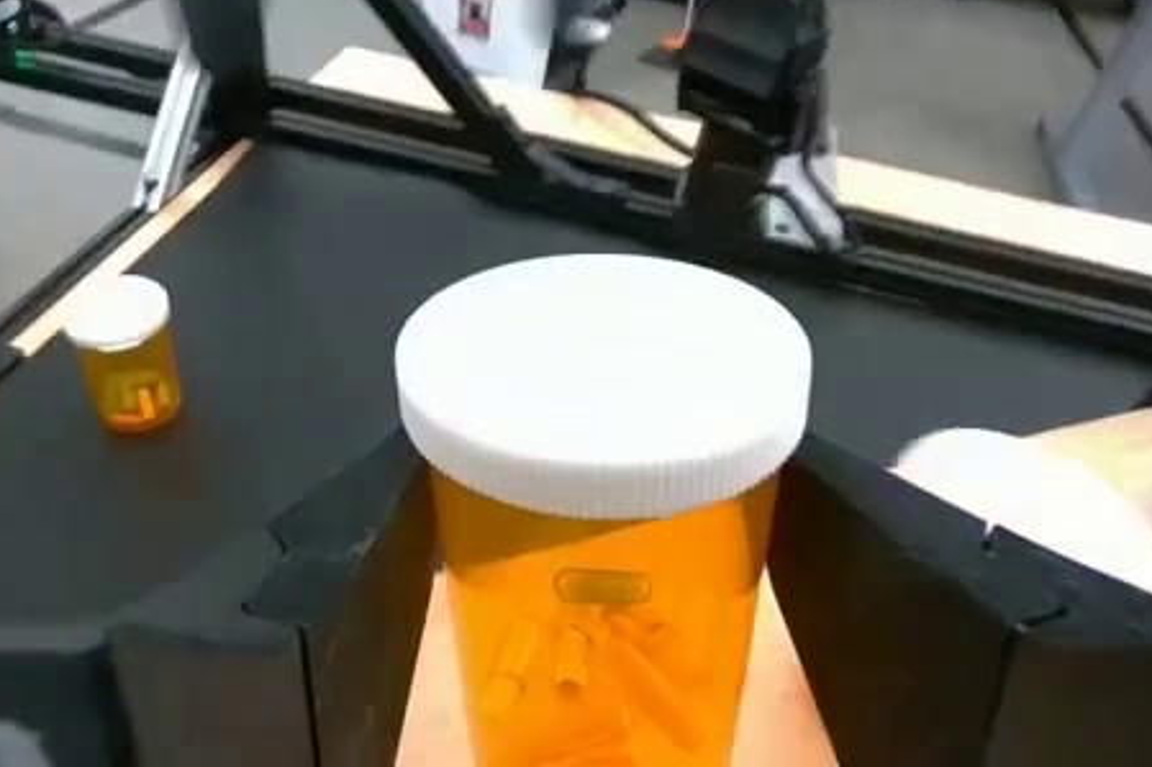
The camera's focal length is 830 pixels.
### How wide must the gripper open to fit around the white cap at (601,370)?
4.5 centimetres, roughly.

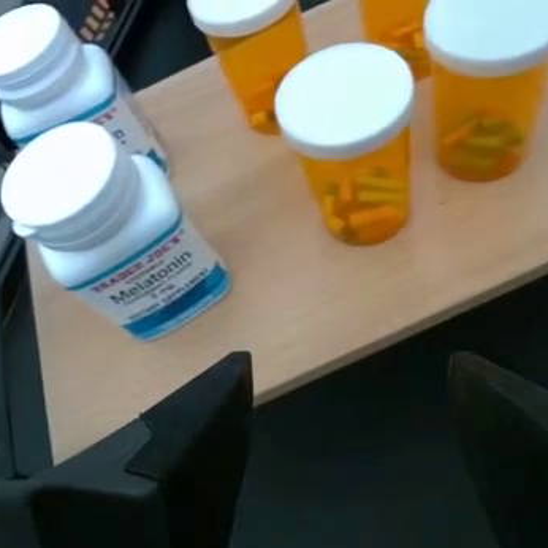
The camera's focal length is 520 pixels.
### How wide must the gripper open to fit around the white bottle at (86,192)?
4.7 centimetres, roughly.

